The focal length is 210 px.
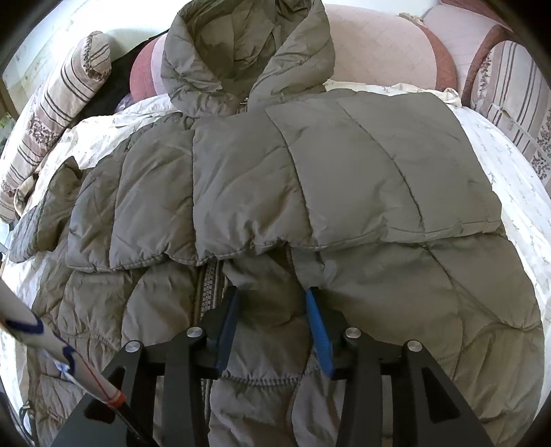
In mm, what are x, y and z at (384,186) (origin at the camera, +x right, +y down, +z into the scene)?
(68, -30, 113)

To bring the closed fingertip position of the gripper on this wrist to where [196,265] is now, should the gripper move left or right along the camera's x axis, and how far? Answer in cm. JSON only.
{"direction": "left", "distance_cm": 4.7}

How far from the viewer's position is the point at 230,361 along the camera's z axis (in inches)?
3.72

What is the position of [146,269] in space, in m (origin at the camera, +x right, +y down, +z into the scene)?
(-0.088, 0.023, 0.129)

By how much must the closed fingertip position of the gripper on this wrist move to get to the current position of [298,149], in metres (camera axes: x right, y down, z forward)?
(0.017, -0.095, 0.001)

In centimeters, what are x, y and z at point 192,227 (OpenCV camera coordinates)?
(-4.7, -0.6, 12.0)

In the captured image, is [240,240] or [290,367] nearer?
[290,367]

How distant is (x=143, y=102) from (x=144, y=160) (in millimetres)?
338

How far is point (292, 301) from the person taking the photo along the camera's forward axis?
0.111 metres

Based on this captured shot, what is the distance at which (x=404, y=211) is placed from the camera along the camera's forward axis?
0.345 feet

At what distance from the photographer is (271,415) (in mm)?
76

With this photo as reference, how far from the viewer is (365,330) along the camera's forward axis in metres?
0.093

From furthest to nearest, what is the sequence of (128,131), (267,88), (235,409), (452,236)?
(128,131)
(267,88)
(452,236)
(235,409)

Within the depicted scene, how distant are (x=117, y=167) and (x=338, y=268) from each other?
20.4cm

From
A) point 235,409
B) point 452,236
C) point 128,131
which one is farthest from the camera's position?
point 128,131

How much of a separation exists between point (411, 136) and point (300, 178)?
0.114 meters

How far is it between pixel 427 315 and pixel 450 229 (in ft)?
0.200

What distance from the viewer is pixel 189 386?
4.7 centimetres

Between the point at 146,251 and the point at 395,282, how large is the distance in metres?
0.151

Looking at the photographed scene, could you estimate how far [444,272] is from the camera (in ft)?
0.320

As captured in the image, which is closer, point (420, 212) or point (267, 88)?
point (420, 212)

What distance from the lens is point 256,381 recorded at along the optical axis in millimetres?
87

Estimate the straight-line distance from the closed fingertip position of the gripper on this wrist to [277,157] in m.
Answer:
0.088

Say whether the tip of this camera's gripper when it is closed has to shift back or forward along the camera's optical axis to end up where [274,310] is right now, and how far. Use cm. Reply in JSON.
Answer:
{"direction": "back", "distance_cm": 2.1}

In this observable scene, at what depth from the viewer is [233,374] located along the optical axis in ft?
0.297

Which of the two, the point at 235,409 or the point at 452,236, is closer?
the point at 235,409

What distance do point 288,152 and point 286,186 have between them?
0.105 feet
